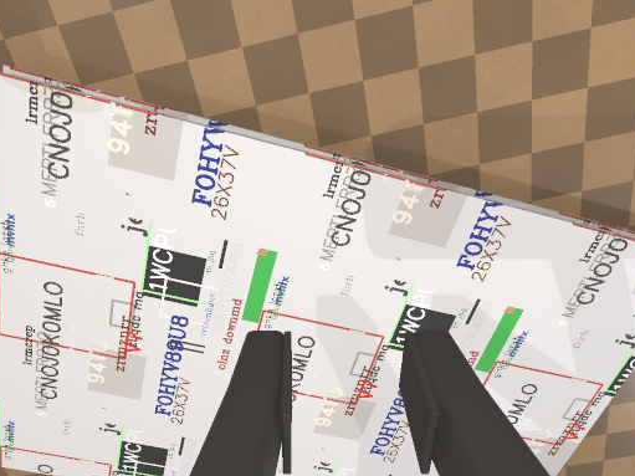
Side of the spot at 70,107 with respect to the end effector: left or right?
left
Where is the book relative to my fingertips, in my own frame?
left: 0.9 centimeters, up: 0.3 centimeters, forward: 4.8 centimeters
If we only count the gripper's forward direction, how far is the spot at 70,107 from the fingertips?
4.8 centimeters
